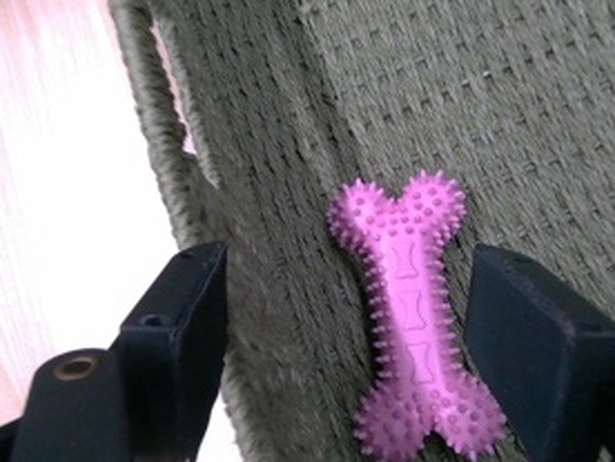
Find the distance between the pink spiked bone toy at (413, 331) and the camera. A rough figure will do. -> approximately 0.19m
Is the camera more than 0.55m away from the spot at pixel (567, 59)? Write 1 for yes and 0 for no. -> 0
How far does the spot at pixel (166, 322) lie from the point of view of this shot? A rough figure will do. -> approximately 0.07m
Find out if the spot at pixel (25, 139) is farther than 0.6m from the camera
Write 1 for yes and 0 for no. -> 0
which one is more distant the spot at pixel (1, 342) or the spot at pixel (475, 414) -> the spot at pixel (1, 342)
